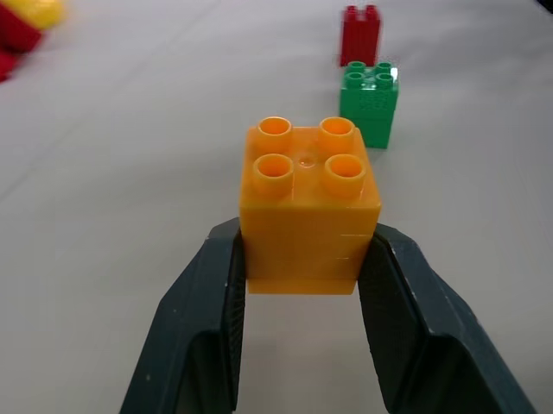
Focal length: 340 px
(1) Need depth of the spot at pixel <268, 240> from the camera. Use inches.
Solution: The depth is 3.3 in.
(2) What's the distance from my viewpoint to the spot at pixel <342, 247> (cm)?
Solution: It's 8.4 cm away.
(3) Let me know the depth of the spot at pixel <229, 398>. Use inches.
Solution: The depth is 2.7 in.
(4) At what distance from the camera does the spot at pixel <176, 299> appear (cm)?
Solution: I'd estimate 6.5 cm.
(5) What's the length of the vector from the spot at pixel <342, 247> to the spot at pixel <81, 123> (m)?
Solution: They're about 0.278 m apart.
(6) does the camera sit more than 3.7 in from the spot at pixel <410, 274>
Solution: No
